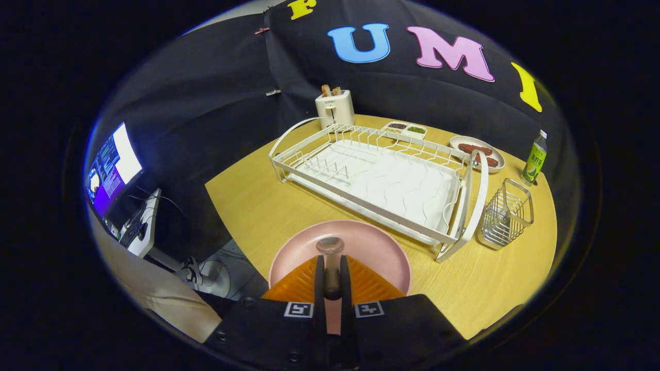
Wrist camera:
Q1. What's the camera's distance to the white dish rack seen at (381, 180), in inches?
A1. 14 inches

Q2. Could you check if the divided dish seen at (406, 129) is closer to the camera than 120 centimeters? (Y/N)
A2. Y

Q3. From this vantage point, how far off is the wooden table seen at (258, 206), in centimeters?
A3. 36 centimeters

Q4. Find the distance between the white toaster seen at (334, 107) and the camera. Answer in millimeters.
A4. 504 millimeters

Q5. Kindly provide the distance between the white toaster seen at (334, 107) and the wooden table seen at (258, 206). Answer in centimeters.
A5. 43 centimeters

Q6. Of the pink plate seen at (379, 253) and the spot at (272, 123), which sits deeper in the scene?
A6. the spot at (272, 123)

